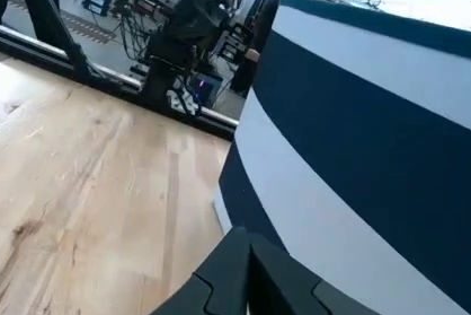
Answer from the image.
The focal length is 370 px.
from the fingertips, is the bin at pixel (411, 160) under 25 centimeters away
Yes.

